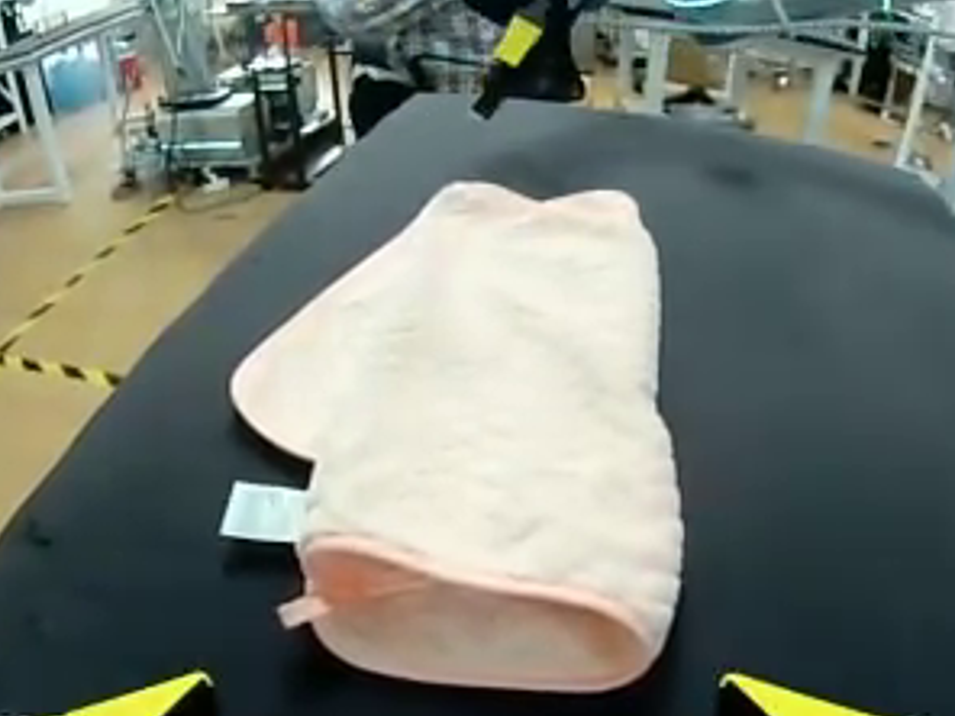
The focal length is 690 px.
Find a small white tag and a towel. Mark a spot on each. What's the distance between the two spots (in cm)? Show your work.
Small white tag: at (269, 514), depth: about 31.1 cm
Towel: at (462, 388), depth: about 34.1 cm
Gap in the image plane: about 10.9 cm
Depth gap = 34.1 - 31.1 = 3.0 cm
Straight-line distance = sqrt(gap in the image plane^2 + depth gap^2) = sqrt(10.9^2 + 3.0^2) = 11.3 cm
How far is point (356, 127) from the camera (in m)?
2.200
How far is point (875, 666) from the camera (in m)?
0.253
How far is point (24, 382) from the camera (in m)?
1.640
